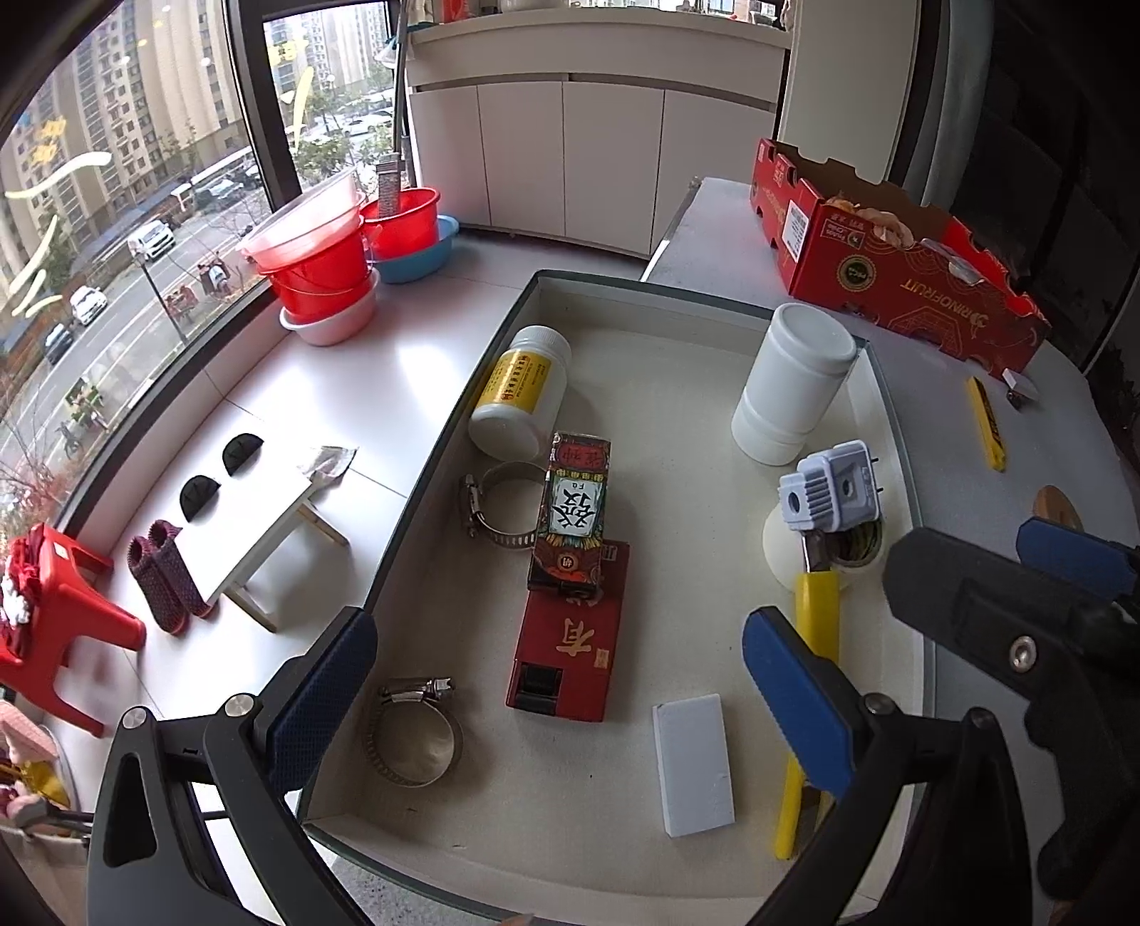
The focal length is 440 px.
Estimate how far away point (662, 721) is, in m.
0.127
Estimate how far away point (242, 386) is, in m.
1.040
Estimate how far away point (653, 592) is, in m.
0.162
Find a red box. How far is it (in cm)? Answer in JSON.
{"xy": [567, 642], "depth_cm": 14.1}
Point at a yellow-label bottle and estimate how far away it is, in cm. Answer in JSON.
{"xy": [521, 392], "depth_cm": 17.5}
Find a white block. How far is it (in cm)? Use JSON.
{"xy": [693, 763], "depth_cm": 11.9}
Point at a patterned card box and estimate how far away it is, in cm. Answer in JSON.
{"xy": [572, 511], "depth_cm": 15.7}
